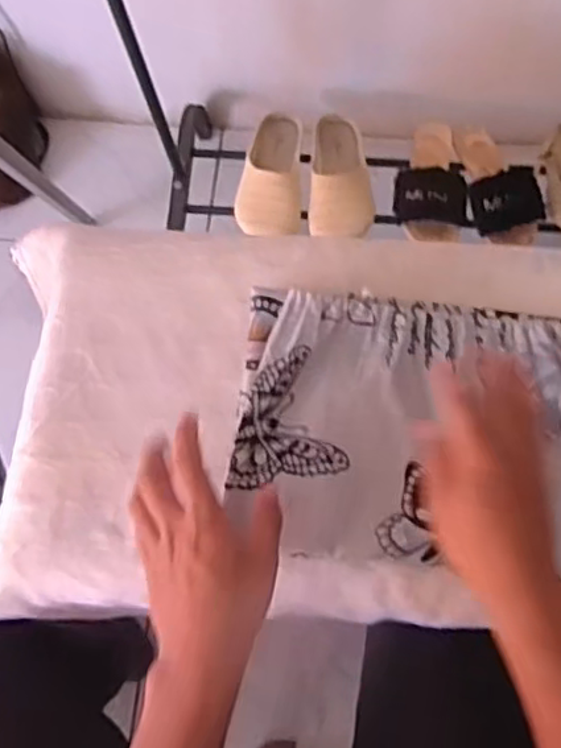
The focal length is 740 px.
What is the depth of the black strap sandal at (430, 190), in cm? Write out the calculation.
Edge pixels: (430, 123), (430, 242)
True size ≈ 18.6 cm
Size in pixels = 242 − 123 = 119 px
Distance = focal length × true size / size in pixels = 740 × 18.6 / 119 = 115.7 cm
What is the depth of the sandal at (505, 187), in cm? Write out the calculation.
Edge pixels: (487, 133), (512, 245)
True size ≈ 17.8 cm
Size in pixels = √((512 − 487)² + (245 − 133)²) = 115 px
Distance = focal length × true size / size in pixels = 740 × 17.8 / 115 = 114.5 cm
